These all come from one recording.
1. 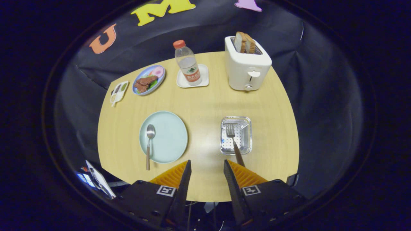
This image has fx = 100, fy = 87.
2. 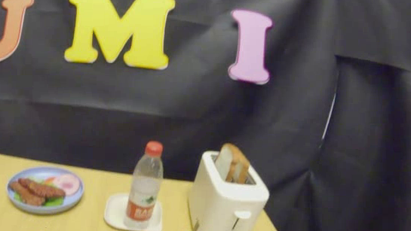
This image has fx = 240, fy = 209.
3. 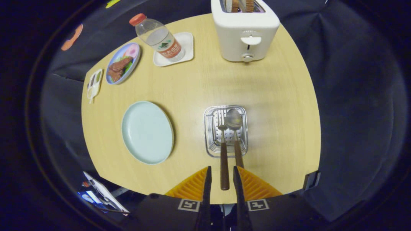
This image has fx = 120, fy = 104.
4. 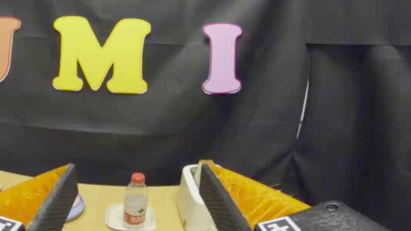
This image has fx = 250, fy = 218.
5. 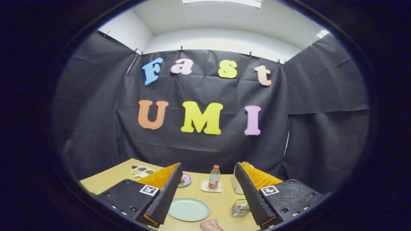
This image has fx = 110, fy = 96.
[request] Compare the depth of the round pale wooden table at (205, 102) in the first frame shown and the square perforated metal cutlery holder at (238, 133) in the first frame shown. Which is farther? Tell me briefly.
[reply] The round pale wooden table is farther.
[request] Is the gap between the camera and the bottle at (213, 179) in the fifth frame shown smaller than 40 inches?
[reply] yes
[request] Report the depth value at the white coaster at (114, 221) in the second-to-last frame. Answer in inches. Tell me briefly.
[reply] Maybe 24.1 inches.
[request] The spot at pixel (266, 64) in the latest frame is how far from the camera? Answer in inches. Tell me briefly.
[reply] 36.8 inches, roughly.
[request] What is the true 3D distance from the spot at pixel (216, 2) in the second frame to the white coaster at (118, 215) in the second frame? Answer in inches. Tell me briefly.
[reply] Straight line: 32.3 inches.
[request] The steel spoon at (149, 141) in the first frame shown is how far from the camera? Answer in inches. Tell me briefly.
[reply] Roughly 12.9 inches from the viewpoint.
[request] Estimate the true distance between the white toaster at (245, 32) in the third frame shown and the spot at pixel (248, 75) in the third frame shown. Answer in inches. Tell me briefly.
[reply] 6.0 inches
